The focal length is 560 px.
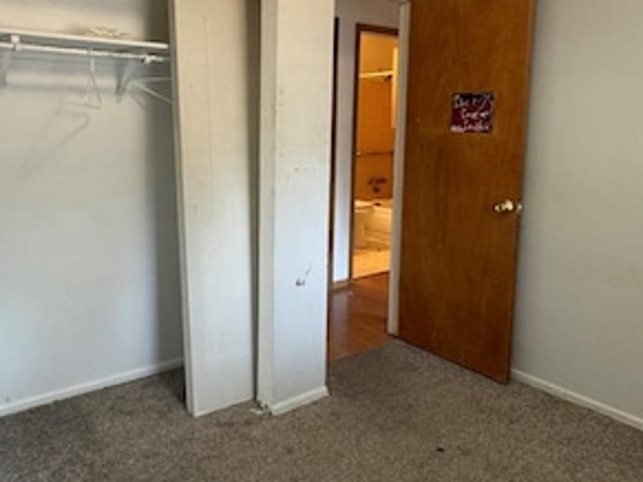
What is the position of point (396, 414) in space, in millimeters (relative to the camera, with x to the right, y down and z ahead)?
(343, 785, 2676)

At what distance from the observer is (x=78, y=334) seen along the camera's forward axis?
2709 millimetres

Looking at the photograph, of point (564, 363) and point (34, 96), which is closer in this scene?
point (34, 96)

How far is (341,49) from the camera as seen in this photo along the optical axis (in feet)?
14.0

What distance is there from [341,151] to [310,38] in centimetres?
215

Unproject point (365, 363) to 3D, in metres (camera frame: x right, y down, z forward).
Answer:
(0.24, 0.67, 3.23)

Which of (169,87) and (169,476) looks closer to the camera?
(169,476)

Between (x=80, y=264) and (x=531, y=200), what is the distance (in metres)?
2.25

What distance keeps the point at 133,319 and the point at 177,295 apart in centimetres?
25

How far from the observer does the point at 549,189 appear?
2821mm

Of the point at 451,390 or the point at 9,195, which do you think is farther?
the point at 451,390

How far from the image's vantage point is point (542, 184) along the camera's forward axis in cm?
284

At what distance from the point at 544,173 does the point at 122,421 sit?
91.4 inches

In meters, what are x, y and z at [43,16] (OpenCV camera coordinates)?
(-1.20, -0.97, 2.31)

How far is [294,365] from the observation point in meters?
2.72

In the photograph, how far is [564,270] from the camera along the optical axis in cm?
282

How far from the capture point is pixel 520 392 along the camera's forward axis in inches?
116

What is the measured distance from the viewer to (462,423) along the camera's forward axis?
8.58 feet

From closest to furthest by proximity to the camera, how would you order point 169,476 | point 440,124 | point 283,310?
1. point 169,476
2. point 283,310
3. point 440,124

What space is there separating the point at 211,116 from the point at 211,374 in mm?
1189

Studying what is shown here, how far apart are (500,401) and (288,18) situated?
2.06 meters

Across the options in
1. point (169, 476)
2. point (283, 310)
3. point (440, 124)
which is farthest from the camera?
point (440, 124)

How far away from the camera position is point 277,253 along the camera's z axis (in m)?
2.54
